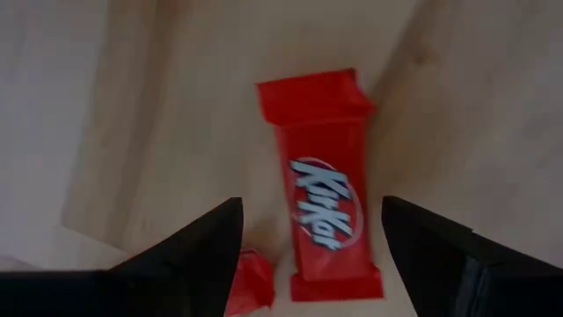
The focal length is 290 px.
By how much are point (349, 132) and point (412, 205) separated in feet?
0.105

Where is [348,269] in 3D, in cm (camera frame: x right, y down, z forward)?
(2.5, 4.1, 10.8)

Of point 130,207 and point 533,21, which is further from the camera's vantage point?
point 130,207

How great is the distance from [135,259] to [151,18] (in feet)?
0.260

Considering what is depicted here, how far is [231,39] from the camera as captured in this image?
0.098 meters

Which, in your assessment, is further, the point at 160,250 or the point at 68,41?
the point at 68,41

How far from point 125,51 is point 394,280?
0.143 metres

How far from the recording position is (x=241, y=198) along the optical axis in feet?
0.351

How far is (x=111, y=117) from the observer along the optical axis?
109 mm

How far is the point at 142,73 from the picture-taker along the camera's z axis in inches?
4.05

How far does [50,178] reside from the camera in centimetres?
11.8

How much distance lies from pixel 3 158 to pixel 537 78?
0.205m

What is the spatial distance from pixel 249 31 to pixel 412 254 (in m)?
0.089

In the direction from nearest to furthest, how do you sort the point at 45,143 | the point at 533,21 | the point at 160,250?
the point at 160,250 < the point at 533,21 < the point at 45,143

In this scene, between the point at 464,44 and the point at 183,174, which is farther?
the point at 183,174

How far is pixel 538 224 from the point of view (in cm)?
11.5

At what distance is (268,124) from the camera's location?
0.107 metres

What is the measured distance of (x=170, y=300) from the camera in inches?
2.15

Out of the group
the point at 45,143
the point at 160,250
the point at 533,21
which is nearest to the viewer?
the point at 160,250

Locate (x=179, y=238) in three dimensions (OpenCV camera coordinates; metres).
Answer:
(-0.027, 0.020, 0.073)

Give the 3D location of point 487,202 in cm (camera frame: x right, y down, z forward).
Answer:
(8.1, 1.6, 11.3)

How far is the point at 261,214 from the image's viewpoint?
0.391 feet

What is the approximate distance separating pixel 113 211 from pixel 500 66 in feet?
0.524
